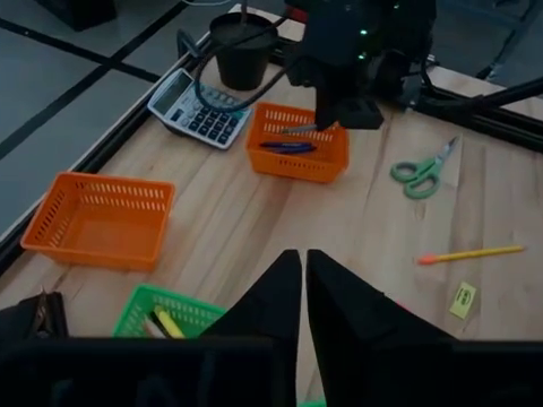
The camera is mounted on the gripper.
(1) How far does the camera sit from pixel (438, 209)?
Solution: 0.574 meters.
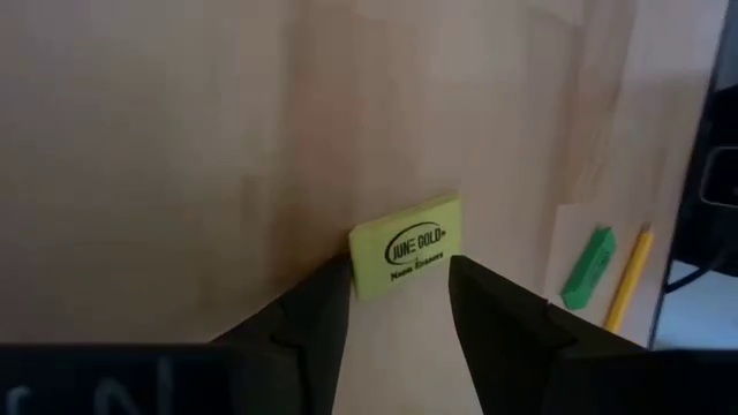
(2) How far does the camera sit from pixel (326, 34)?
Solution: 0.087 meters.
